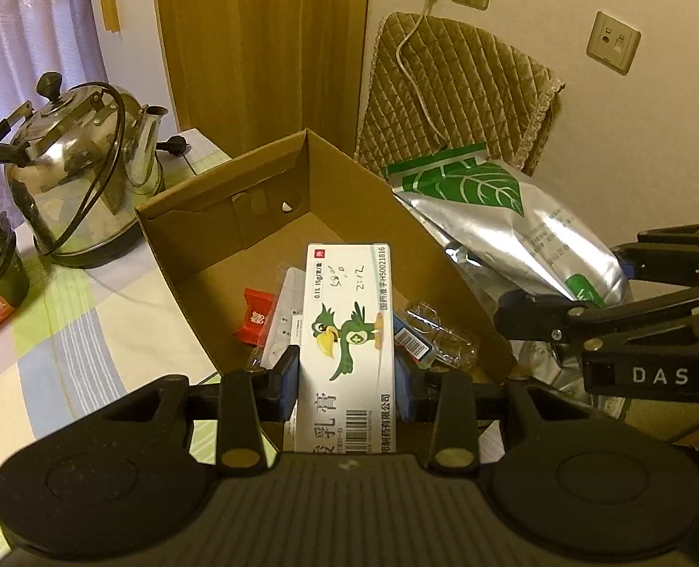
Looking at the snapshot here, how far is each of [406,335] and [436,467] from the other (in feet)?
0.738

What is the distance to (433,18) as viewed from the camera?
58.3 centimetres

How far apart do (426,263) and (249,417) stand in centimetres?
29.5

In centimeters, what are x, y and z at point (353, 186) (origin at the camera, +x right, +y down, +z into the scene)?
(0.4, -10.3, 37.8)

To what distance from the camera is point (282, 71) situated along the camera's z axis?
0.685 meters

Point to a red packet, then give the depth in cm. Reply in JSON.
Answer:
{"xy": [256, 317], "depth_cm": 36.7}

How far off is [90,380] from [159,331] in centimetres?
10.5

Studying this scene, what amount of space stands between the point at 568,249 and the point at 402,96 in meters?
0.693

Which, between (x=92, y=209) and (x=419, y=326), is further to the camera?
(x=92, y=209)

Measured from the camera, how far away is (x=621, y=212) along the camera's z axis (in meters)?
0.568

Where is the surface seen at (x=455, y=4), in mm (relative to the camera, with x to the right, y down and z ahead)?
(218, -562, 556)

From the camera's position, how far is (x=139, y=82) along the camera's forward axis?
65.9cm

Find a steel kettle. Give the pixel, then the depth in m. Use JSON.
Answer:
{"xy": [76, 167], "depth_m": 0.318}

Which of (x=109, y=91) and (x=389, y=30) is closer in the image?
(x=109, y=91)

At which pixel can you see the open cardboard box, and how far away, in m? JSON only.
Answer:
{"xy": [218, 241], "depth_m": 0.406}

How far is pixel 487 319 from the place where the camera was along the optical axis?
1.019 feet

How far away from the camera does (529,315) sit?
152 millimetres

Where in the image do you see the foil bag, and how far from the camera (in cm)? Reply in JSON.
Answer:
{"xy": [512, 226], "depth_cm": 16.0}

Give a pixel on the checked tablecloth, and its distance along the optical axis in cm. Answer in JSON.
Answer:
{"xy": [61, 344], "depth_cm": 34.4}

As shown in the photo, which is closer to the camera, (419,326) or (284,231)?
(419,326)

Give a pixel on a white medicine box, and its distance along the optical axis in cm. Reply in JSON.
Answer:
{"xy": [348, 329], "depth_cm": 14.8}

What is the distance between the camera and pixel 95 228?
1.227 ft

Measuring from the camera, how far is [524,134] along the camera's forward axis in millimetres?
566
